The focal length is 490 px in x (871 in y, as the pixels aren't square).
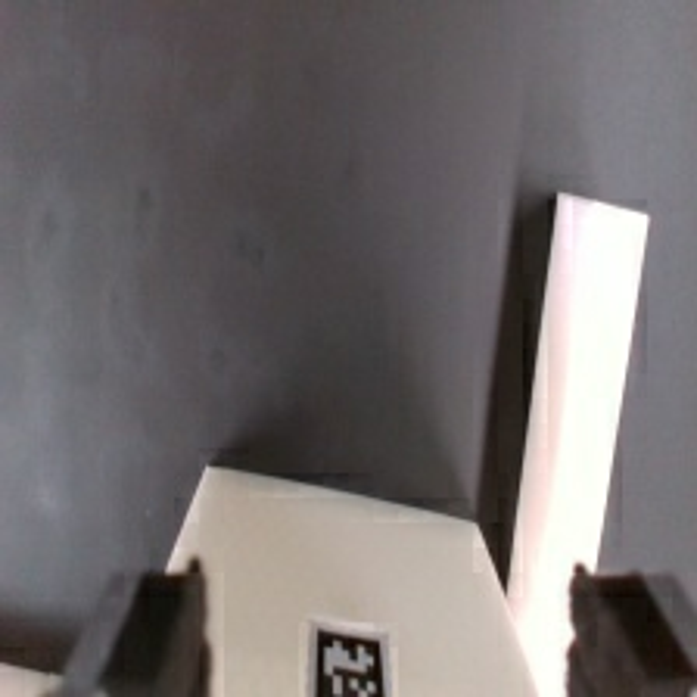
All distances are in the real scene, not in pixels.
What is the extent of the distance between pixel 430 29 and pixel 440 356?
0.074 metres

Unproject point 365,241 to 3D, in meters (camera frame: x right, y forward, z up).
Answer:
(0.005, 0.202, 0.024)

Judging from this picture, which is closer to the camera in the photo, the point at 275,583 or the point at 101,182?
the point at 275,583

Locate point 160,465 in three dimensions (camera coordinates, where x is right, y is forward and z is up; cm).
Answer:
(-8.3, 21.1, -2.9)

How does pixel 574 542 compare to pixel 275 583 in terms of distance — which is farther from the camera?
pixel 574 542

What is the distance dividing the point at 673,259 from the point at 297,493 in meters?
0.168

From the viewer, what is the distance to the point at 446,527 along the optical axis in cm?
21.2

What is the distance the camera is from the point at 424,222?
0.663ft

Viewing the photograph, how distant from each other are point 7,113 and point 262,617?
150mm

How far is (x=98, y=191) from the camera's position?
0.195 m

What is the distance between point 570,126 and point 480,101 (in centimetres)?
3.8

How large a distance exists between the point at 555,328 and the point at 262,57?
0.130 metres

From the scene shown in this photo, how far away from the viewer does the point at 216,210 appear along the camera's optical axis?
198mm

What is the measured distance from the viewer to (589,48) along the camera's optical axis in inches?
7.73

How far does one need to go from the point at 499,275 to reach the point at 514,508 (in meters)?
0.060

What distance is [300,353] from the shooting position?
0.207 meters

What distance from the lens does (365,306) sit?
20.5 centimetres

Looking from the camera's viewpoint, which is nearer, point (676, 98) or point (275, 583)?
point (275, 583)

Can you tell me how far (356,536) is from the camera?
193 mm

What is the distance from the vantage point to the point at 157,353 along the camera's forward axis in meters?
0.204

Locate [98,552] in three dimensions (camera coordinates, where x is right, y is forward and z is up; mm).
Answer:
(-111, 214, -51)
